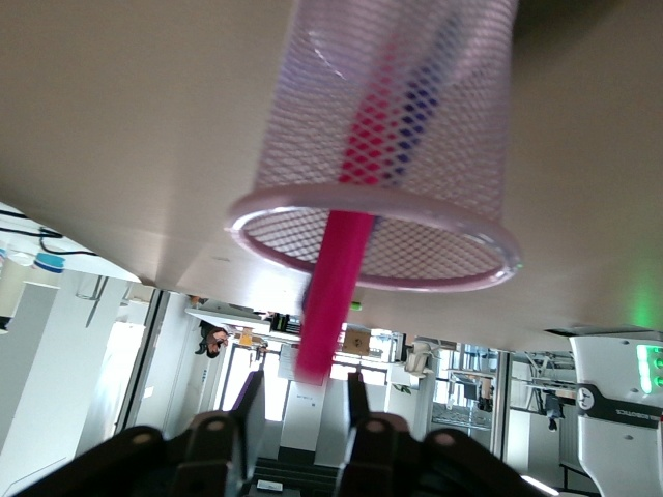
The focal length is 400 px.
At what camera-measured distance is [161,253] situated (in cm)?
69.4

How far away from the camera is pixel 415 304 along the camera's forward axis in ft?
2.434

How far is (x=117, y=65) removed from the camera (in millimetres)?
205

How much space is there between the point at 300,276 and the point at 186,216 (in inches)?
10.14

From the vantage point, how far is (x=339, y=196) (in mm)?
94

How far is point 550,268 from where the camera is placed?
1.300 feet

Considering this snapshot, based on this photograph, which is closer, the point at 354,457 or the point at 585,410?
the point at 354,457

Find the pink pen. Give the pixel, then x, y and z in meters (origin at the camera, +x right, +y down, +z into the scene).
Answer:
[337,280], at (0.001, 0.009, 0.122)

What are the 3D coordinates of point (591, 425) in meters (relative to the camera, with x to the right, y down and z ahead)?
(0.467, 0.318, 0.721)

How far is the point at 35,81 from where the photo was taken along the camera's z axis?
0.764 ft

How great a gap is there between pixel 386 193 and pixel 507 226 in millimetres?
262

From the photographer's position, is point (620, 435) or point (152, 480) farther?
point (620, 435)

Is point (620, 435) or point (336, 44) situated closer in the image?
point (336, 44)

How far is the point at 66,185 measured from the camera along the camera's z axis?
418 mm

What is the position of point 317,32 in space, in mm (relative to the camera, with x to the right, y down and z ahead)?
(-5, -61, 112)

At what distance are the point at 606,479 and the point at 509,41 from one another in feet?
2.779

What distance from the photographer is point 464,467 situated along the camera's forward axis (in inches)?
3.84

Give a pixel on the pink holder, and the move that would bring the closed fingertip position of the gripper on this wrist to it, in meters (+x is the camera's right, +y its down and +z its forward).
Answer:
(382,155), offset (0.023, -0.083, -0.065)

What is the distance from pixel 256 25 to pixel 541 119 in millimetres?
136
